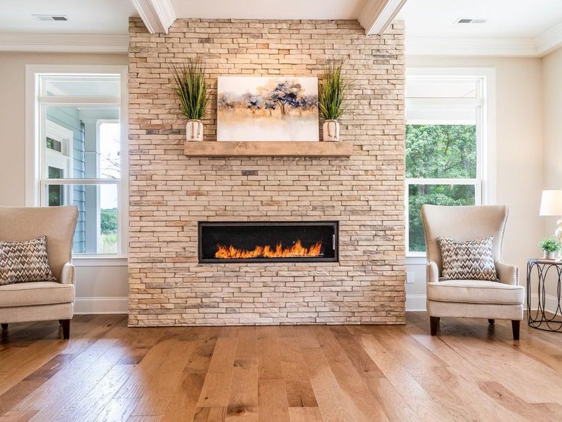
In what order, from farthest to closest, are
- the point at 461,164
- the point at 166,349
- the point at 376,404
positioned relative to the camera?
the point at 461,164 → the point at 166,349 → the point at 376,404

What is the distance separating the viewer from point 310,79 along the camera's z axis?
167 inches

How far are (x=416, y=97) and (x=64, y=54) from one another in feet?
12.2

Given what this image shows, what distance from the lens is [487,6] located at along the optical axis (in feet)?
13.4

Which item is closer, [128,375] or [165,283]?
[128,375]

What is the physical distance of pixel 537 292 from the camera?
497cm

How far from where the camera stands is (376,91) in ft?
14.2

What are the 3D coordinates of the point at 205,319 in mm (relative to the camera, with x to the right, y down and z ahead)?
(-687, 985, 4173)

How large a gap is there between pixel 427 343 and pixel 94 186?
3557mm

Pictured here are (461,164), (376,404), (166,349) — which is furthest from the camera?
(461,164)

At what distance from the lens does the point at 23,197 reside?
4657 mm

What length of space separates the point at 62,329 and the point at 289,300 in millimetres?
1947

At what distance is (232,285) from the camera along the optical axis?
4.21 meters

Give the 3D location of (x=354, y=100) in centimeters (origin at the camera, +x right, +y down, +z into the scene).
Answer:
(68, -102, 432)

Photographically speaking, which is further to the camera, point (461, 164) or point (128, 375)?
point (461, 164)

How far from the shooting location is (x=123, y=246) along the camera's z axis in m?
4.72

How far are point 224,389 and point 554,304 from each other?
150 inches

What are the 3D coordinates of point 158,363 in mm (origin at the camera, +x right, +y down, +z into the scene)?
(-813, 1012, 3034)

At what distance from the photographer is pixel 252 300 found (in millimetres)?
4209

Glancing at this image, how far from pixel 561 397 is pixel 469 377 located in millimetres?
473

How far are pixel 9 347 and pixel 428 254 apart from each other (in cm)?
357

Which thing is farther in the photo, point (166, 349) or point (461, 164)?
point (461, 164)

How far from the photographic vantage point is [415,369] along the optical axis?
294cm
